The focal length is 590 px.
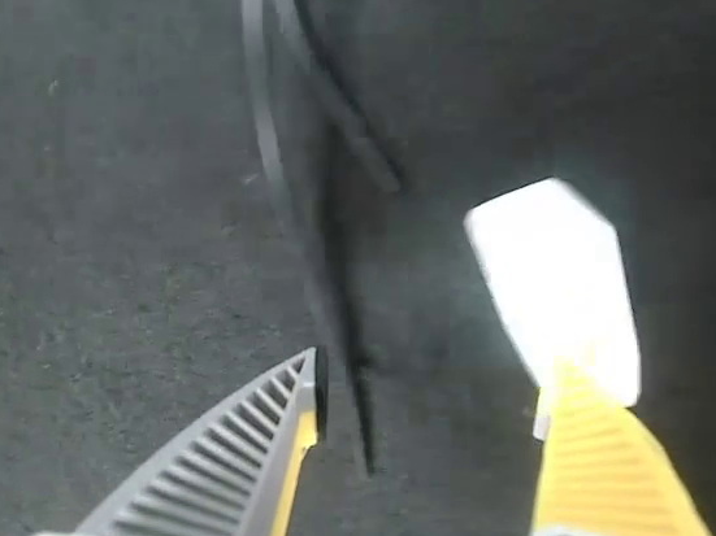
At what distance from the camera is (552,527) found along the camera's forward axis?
0.077 metres

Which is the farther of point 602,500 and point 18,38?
point 18,38

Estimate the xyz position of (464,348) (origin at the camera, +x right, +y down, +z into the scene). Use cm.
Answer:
(2.8, 2.1, 15.4)

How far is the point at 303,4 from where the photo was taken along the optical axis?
5.03 inches

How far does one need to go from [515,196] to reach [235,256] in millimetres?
69

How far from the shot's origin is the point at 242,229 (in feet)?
0.473

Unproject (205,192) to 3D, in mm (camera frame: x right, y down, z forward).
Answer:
(-36, -18, 141)

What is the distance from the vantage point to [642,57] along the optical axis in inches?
5.11

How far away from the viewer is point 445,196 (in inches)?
5.53

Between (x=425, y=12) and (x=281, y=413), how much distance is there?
88 mm

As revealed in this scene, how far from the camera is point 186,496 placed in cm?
8.5

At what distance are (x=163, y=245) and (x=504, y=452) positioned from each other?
107 millimetres

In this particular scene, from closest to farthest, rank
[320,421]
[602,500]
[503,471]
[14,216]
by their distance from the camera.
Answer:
[602,500], [320,421], [14,216], [503,471]

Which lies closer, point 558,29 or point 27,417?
point 558,29

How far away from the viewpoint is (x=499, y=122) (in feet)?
0.442

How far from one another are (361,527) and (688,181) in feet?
0.417

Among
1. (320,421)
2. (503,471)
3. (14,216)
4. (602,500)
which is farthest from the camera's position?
(503,471)

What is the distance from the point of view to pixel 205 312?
0.498ft

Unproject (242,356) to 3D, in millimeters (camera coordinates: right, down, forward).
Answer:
(-31, 23, 156)

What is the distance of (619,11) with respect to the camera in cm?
12.7

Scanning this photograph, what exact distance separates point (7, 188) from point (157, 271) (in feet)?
0.131

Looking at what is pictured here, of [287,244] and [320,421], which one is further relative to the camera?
[287,244]

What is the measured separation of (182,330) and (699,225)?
13.0 centimetres
